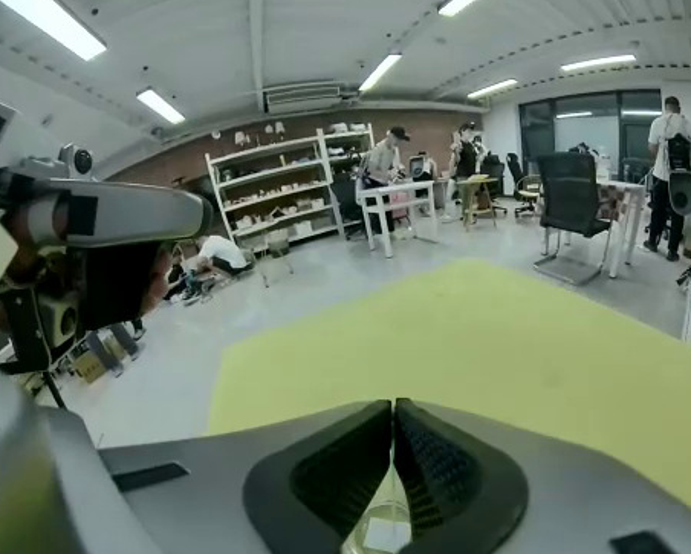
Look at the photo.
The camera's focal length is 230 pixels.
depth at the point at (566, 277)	4 ft
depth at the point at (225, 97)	11 ft
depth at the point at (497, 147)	15 ft
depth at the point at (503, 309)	1 ft
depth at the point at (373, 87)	13 ft
